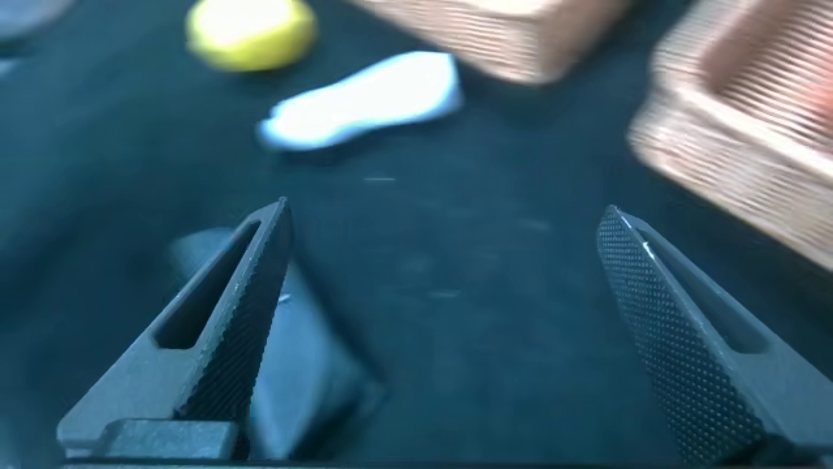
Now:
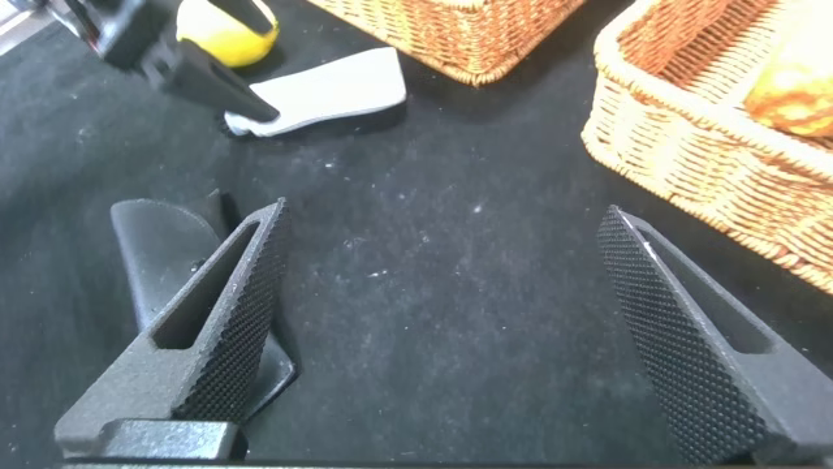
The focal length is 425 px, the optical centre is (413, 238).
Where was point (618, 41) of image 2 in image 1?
[706, 64]
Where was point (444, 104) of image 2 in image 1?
[499, 110]
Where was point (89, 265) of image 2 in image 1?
[157, 287]
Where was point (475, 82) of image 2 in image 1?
[534, 85]
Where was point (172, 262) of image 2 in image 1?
hidden
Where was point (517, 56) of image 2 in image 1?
[578, 54]
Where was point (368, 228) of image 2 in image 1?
[434, 251]
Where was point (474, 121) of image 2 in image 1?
[533, 130]
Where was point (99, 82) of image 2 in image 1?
[127, 84]
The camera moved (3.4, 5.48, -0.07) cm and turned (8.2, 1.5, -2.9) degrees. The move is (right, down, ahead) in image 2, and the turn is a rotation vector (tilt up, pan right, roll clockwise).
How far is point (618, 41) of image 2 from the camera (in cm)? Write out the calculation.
Same point in image 1: (706, 64)
Lens distortion: small
With the camera's turn undone = (706, 64) rotated by (-8.2, -1.5, 2.9) degrees = (684, 147)
Shift in y = 147 - 41 = 106 px
Pixels from centre = 147 - 238 = -91 px
Depth = (focal length * move down - pixels from centre * move ahead) / shift = (425 * 5.48 - (-91) * (-0.07)) / 106 = (2329 - 6.37) / 106 = 2322.63 / 106 = 21.9 cm
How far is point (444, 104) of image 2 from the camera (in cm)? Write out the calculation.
Same point in image 1: (499, 110)
Lens distortion: small
With the camera's turn undone = (499, 110) rotated by (-8.2, -1.5, 2.9) degrees = (490, 178)
Shift in y = 178 - 104 = 74 px
Pixels from centre = 178 - 238 = -60 px
Depth = (focal length * move down - pixels from centre * move ahead) / shift = (425 * 5.48 - (-60) * (-0.07)) / 74 = (2329 - 4.2) / 74 = 2324.8 / 74 = 31.4 cm
